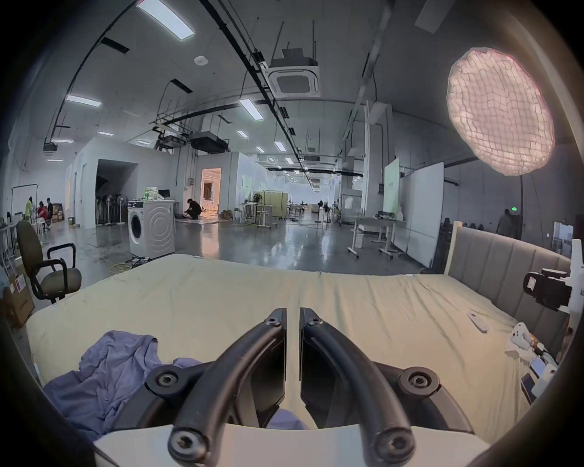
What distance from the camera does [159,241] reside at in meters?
2.037

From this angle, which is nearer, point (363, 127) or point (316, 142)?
point (363, 127)

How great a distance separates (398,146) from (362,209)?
3414 mm

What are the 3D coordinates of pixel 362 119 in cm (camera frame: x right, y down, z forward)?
(276.2, -454.2, 552.1)

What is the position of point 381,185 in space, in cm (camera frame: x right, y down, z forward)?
(310.0, -169.8, 536.0)

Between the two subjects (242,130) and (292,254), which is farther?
(242,130)

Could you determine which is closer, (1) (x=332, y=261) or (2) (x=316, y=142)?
(1) (x=332, y=261)

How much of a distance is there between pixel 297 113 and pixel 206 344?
774.1cm

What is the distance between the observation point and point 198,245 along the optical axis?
3224mm

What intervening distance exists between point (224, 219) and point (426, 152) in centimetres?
939.1

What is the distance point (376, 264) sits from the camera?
266.7 centimetres

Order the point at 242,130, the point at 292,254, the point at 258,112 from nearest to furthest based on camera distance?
1. the point at 292,254
2. the point at 258,112
3. the point at 242,130

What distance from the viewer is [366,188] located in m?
5.633

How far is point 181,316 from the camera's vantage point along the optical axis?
0.456 metres

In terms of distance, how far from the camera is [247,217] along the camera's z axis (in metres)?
6.515

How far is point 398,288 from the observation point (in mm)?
762

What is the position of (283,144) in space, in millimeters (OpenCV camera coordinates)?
(-383, -3908, 6912)

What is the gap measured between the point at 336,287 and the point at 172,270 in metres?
0.881

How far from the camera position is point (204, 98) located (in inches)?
169.29

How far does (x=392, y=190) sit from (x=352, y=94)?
389.5 cm

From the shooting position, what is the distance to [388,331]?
1.500 feet

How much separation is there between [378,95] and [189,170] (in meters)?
8.012

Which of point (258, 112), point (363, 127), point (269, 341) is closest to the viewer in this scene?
point (269, 341)
